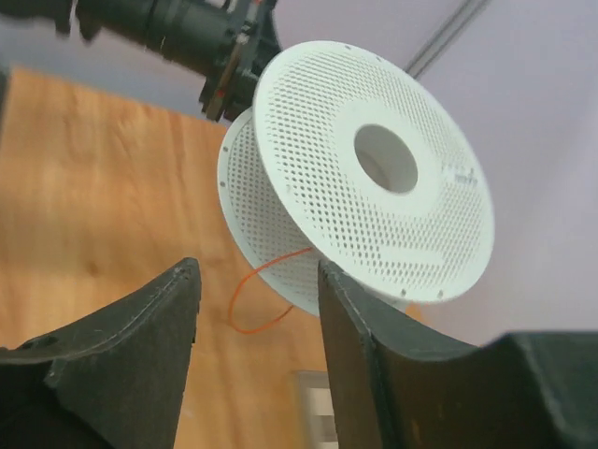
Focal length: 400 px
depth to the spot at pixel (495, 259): 68.5 centimetres
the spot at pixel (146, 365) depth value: 8.6 centimetres
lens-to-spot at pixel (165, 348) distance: 10.0 centimetres
